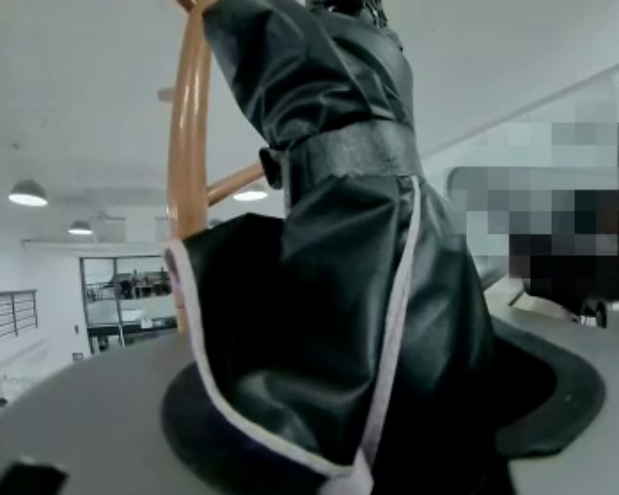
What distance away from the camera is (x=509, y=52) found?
62.32 inches

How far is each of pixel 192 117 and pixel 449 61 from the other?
123.33 inches

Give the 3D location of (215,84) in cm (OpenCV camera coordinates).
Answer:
(-130.4, -197.2, 301.7)

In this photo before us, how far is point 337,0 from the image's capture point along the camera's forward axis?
96 millimetres

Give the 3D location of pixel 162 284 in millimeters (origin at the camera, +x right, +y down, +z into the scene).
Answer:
(-3593, 1016, 6674)

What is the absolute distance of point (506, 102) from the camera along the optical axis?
1.858 meters

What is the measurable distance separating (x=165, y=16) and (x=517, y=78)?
3557 mm

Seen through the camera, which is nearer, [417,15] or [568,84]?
[568,84]

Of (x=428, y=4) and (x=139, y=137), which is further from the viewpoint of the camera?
(x=139, y=137)

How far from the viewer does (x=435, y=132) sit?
2717 mm

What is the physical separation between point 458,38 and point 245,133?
349.1 centimetres

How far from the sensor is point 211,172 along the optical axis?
5.431 metres

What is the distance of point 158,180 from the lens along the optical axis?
5.742 m

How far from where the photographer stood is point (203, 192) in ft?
0.723

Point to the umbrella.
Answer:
(332, 284)

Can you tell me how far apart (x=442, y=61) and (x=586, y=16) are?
1.586 m

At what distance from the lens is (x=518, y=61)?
1.557m
